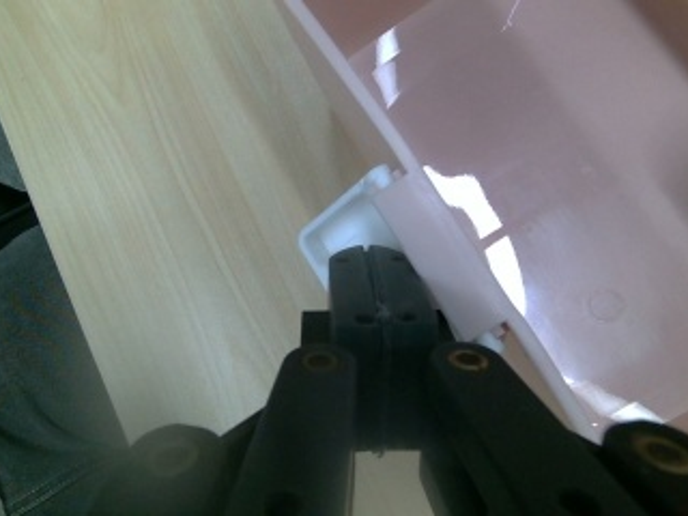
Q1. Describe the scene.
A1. A dark gripper reaches down beside a translucent pinkish plastic container on a light wood-grain surface. A white plastic latch or handle sticks out from the container's side near the gripper tips. Dark fabric, possibly someone's clothing, is visible at the left edge.

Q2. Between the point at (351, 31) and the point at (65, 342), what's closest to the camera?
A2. point at (351, 31)

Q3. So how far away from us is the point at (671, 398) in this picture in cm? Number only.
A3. 19.3

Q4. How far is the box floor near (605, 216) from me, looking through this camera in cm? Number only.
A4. 19.7

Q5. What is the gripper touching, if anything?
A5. Apparently the white plastic latch or handle

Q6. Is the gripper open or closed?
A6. The gripper looks closed, with its fingers together.

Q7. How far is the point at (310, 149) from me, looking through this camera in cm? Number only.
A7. 22.0

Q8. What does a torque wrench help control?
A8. It helps control how tightly a bolt or nut is fastened.

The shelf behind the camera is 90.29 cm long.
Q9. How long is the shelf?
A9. 90.29 cm

